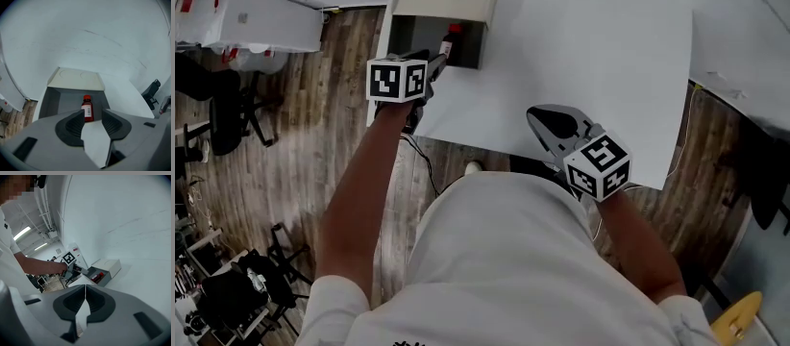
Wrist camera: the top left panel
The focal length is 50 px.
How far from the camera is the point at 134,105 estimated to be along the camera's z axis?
252mm

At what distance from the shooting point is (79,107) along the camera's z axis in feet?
0.693

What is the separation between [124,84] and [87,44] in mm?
489

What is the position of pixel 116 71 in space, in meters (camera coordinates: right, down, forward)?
(0.327, -0.146, 0.461)

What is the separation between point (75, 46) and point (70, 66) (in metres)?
0.151

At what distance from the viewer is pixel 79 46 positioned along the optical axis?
0.288 meters

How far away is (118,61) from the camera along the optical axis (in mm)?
374

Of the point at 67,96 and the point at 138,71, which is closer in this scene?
the point at 67,96

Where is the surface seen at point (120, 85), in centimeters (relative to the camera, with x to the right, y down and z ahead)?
(32.2, -0.1, 39.0)

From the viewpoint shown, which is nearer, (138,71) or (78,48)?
(78,48)

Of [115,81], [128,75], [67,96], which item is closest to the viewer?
[67,96]

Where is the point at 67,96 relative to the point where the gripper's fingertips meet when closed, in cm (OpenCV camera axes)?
(-10.8, -0.2, 12.3)

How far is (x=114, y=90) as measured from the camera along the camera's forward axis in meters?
0.316

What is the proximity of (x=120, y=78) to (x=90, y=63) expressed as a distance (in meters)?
0.420

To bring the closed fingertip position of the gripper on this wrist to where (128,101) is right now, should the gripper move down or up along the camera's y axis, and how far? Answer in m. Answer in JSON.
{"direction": "down", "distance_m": 0.063}

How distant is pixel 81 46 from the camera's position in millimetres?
290

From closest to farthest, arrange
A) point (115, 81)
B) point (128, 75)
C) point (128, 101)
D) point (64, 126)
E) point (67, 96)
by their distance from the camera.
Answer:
point (64, 126)
point (67, 96)
point (128, 101)
point (115, 81)
point (128, 75)

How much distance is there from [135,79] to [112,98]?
703 mm

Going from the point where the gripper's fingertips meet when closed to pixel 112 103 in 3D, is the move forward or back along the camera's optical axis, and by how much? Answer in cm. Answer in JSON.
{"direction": "forward", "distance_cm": 12.3}

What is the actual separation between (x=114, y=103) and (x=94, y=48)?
37.7 cm

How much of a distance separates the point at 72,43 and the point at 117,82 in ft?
1.559

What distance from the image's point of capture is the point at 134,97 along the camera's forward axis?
314 millimetres

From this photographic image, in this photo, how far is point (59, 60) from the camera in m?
0.342

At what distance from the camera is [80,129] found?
8.3 cm

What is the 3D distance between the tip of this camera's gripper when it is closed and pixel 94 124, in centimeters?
9.7

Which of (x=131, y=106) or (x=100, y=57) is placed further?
(x=100, y=57)

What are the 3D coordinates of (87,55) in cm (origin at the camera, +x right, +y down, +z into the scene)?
(1.1, -22.0, 33.9)
